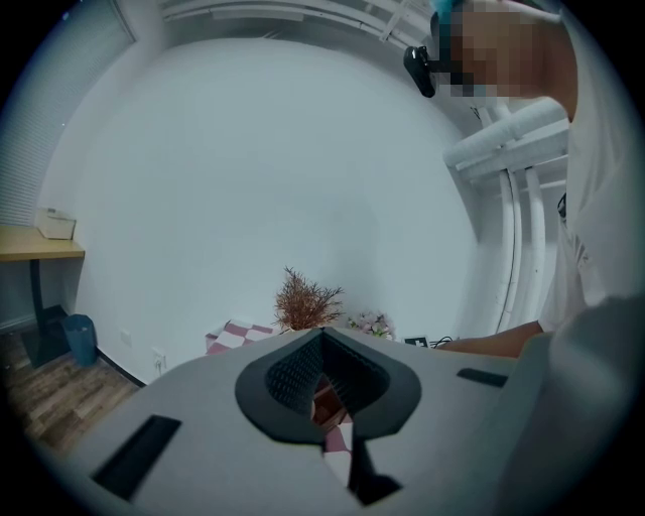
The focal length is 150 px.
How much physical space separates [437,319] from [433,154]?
1079 mm

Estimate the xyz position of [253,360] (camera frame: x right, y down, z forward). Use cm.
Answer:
(-3.5, 5.4, 6.6)

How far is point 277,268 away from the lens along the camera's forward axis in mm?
566

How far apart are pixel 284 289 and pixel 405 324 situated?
25.68 inches

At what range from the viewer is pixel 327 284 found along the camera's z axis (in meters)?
0.61

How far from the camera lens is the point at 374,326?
528mm

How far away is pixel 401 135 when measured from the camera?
0.70m

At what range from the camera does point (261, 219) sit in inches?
21.60

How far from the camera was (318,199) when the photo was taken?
1.951 ft

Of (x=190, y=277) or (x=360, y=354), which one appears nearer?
(x=360, y=354)

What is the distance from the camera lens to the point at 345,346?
8.3cm

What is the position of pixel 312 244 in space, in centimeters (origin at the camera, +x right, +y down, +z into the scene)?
(-3.1, -4.6, 59.2)

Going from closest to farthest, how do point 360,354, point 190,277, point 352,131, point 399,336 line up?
point 360,354
point 190,277
point 352,131
point 399,336

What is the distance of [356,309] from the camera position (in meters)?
0.64

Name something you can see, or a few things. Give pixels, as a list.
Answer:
- organiser (328,406)

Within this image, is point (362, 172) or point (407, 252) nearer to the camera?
point (362, 172)

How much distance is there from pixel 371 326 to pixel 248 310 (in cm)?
47.5

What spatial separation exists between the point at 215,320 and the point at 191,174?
61.1 cm
